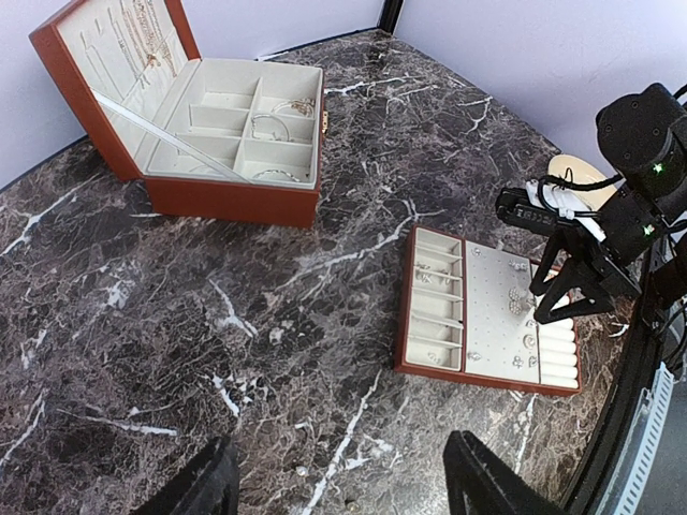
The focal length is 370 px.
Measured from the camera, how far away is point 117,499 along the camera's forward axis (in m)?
0.22

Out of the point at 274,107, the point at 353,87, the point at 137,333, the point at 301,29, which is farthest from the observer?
the point at 301,29

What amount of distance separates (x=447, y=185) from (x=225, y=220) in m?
0.28

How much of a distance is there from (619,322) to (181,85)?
65.5 cm

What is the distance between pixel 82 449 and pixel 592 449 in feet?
1.66

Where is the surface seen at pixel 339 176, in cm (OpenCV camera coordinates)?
(0.6, -9.9, 43.5)

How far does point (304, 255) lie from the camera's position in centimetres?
36.8

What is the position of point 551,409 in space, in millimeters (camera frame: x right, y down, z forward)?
(230, 159, 322)

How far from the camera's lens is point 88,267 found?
1.036 ft

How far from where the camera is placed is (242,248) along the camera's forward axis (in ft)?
1.18

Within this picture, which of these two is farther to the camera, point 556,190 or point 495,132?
point 495,132

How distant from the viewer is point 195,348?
30.1 cm

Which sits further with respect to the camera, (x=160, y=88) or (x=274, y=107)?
(x=274, y=107)

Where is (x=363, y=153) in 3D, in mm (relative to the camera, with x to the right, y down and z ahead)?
(37, -136, 463)

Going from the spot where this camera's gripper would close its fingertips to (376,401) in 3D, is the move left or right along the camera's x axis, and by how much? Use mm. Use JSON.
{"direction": "right", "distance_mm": 34}

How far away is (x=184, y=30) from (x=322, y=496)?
0.54 meters

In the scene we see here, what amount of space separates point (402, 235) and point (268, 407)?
0.23 metres

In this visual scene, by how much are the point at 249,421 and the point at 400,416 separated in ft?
0.43

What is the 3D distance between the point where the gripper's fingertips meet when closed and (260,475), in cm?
21.1

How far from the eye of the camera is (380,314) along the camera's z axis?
350 millimetres

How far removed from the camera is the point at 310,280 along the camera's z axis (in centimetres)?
35.6

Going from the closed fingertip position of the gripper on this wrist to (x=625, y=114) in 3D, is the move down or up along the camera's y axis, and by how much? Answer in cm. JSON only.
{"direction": "up", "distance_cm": 15.3}

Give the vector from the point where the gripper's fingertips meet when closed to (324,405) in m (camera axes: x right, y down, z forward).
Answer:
(-0.011, 0.069, 0.203)

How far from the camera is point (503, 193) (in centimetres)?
27.9

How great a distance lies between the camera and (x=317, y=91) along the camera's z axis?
1.416 feet

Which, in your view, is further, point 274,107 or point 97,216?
point 274,107

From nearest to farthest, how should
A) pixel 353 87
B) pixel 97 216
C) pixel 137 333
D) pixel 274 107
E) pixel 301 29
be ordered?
pixel 137 333 → pixel 97 216 → pixel 274 107 → pixel 353 87 → pixel 301 29
